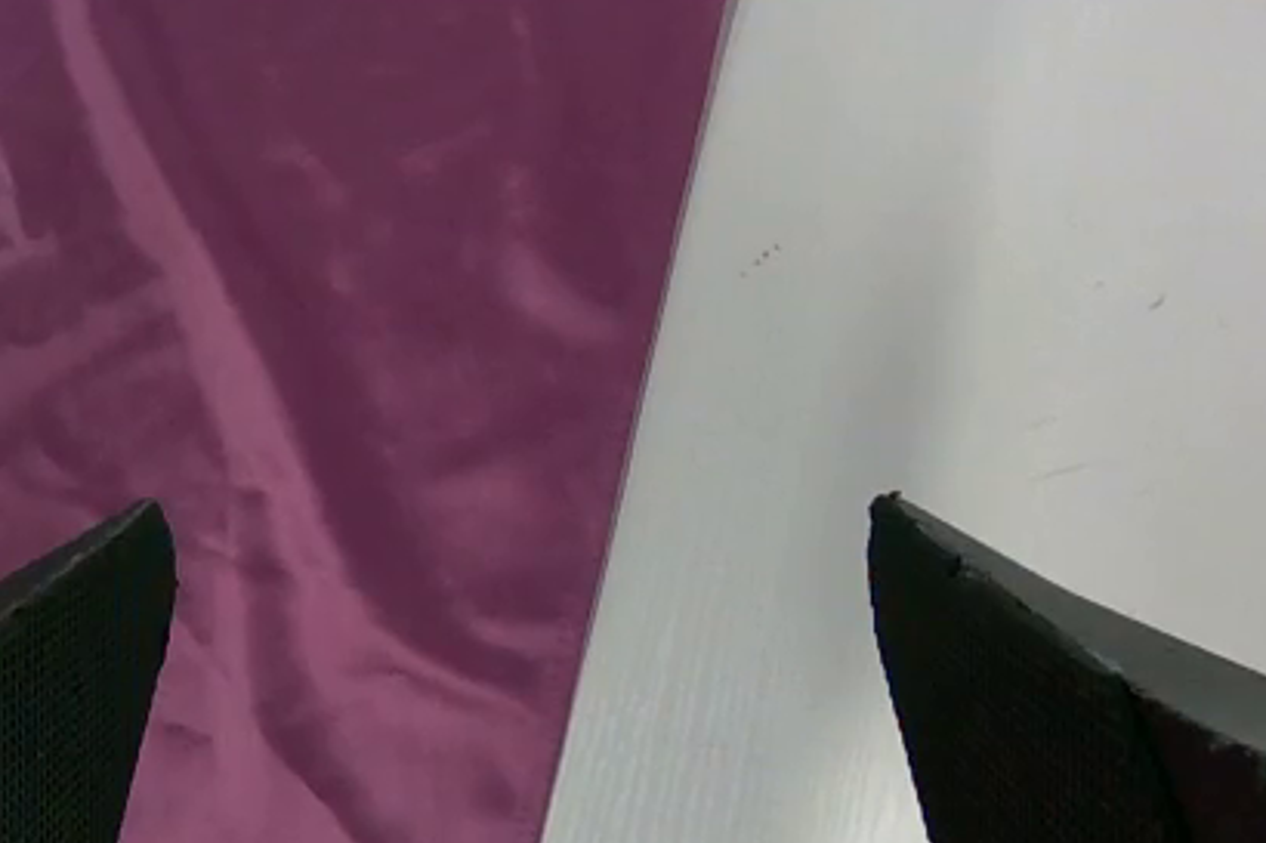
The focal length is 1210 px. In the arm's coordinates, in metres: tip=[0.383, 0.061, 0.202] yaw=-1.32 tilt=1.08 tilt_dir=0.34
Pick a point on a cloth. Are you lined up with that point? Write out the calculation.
Cloth: pixel (63, 134)
Spot straight below the gripper: (628, 564)
Gap right in the image ≈ -0.176 m
Gap up in the image ≈ 0.135 m
Image right, in the arm's axes = (cos(yaw), sin(yaw)) = (cos(-1.32), sin(-1.32)) = (0.248, -0.969)
Image up, in the arm's axes = (-sin(yaw), cos(yaw)) = (0.969, 0.248)
Move = gap right × image right + gap up × image up = -0.176 × (0.248, -0.969) + 0.135 × (0.969, 0.248) = (0.087, 0.204) m
New position = tip + move = (0.383, 0.061) + (0.087, 0.204) = (0.470, 0.265) m
Length of the move = √(0.087² + 0.204²) = 0.222 m
Lined up (within 0.02 m)? 0.222 ≥ 0.02, so no
